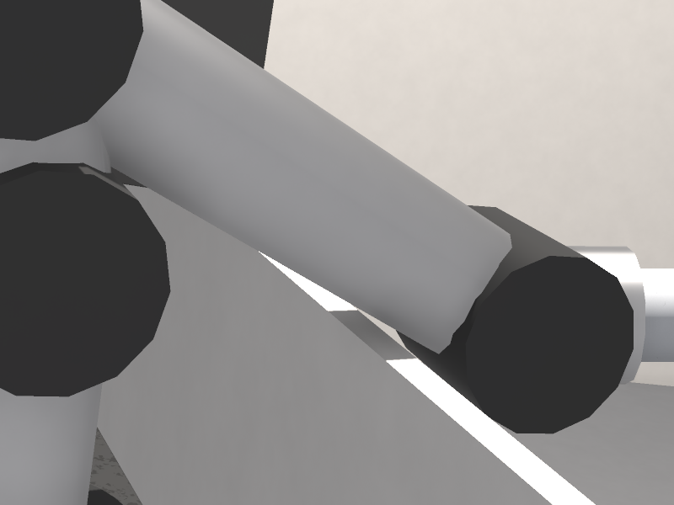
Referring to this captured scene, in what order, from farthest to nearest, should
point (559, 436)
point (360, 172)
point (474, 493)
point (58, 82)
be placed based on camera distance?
point (559, 436), point (360, 172), point (474, 493), point (58, 82)

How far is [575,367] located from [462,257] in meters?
0.095

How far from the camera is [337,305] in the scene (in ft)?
2.790

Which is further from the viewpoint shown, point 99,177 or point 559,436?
point 559,436

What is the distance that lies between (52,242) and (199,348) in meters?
0.412

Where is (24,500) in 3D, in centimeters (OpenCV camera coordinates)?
(-14.2, 11.3, 68.7)

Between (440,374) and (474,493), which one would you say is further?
(440,374)

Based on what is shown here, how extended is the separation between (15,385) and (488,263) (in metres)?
0.267

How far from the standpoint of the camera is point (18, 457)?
68.0 centimetres

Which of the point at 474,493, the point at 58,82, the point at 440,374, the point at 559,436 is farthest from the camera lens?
the point at 559,436

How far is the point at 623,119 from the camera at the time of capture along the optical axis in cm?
429.3

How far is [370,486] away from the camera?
2.533 feet

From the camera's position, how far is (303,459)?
33.76 inches

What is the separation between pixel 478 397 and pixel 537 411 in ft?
0.127

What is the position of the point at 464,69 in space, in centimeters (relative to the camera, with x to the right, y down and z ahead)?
(35.4, -50.8, 417.4)

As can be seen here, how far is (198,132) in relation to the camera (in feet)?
2.247

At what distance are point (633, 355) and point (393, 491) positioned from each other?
0.568 feet

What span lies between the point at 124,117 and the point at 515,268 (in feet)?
0.772

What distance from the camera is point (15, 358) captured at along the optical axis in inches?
25.57

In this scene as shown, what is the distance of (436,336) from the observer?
0.806m

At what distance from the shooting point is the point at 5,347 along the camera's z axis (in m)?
0.647

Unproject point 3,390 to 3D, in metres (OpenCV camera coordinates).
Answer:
(-0.149, 0.061, 0.671)

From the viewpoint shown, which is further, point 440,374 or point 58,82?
point 440,374
